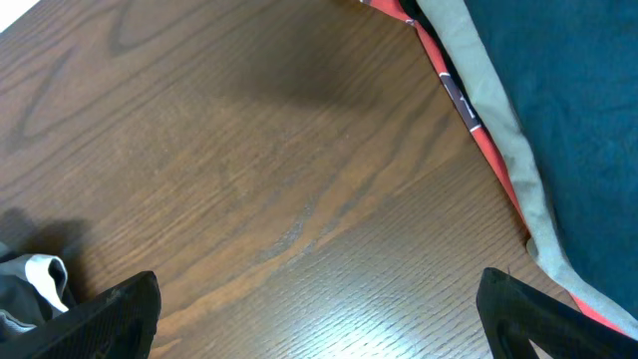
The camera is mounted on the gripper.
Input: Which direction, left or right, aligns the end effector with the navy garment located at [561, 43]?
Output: That's right.
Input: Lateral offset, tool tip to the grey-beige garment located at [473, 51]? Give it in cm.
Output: Around 9.9 centimetres right.
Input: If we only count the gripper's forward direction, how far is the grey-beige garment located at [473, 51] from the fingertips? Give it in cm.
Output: 15.0 centimetres.
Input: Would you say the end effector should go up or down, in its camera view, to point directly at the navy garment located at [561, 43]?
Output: Up, in its own frame.
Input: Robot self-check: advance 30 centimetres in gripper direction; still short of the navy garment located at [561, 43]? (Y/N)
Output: N
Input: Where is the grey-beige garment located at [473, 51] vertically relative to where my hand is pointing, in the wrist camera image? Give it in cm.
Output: The grey-beige garment located at [473, 51] is 6.0 centimetres up.
